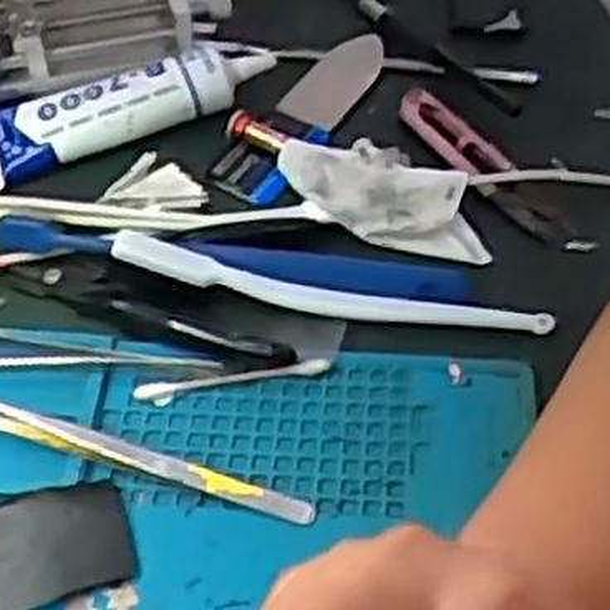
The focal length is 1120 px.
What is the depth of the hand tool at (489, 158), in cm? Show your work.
Edges: (405, 93), (581, 252)
Actual size parallel to the image plane ≈ 10.3 cm
Size in the image = √((581 − 405)² + (252 − 93)²) = 237 px
Depth = focal length × actual size / size in the image = 1120 × 10.3 / 237 = 48.7 cm
